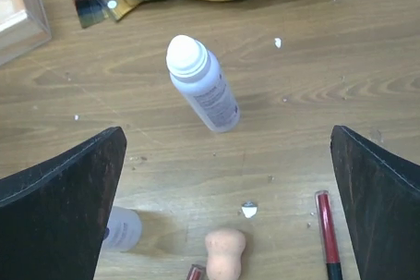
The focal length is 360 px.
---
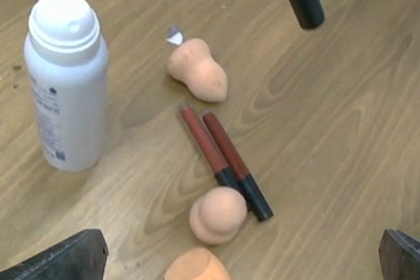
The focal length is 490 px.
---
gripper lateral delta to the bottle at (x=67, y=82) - left 0.097 m
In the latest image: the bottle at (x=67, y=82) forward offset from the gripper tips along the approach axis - 0.127 m
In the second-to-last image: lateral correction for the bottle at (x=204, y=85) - left 0.023 m
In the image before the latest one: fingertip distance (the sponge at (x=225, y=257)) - 0.226 m
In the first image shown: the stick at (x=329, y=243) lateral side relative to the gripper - right
